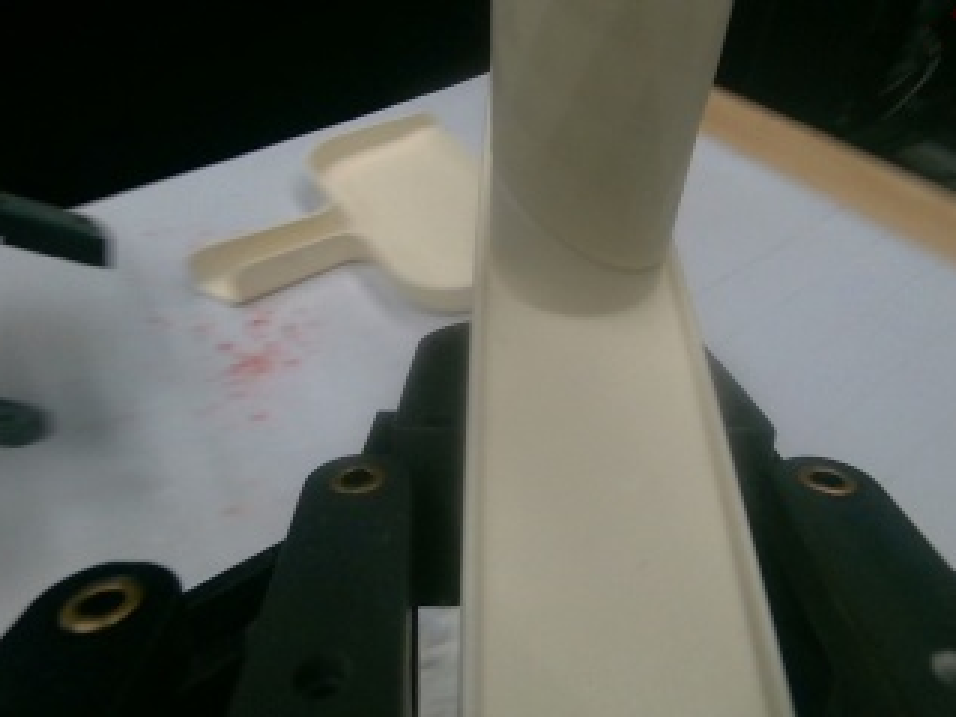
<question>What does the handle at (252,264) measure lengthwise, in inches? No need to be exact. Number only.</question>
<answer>3</answer>
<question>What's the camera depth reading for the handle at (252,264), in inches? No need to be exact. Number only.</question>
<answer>12</answer>
